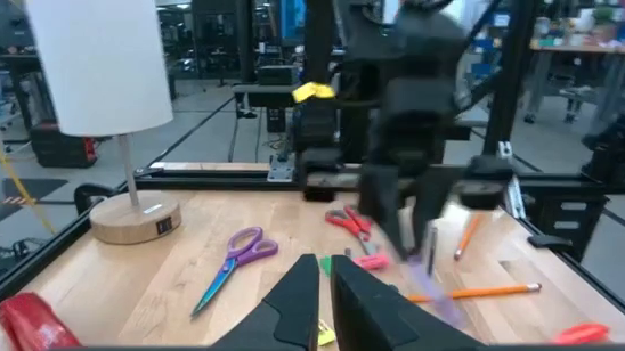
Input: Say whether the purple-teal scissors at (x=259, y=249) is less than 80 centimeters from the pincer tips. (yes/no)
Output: yes
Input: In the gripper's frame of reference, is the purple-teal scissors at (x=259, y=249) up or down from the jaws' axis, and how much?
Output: down: 18.5 centimeters
